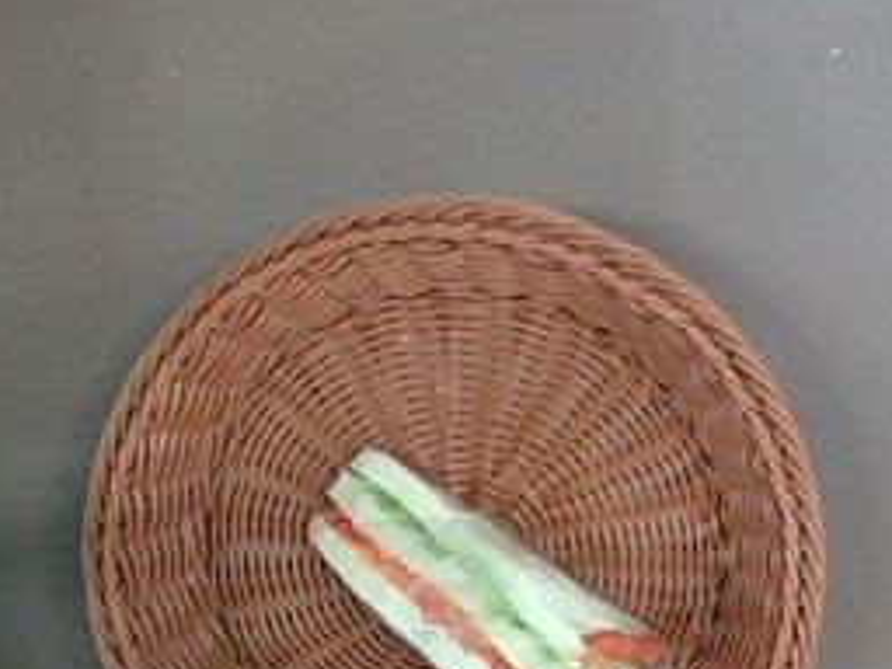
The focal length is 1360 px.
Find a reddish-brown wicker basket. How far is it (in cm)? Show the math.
Location: (496, 339)
Edges: (85, 555), (824, 555)
Size in the image = 824 - 85 = 739 px
Real size ≈ 29.1 cm
Depth = focal length × real size / size in the image = 1360 × 29.1 / 739 = 53.6 cm
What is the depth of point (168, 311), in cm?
56.5
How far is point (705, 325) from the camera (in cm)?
51.1
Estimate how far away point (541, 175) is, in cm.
55.5
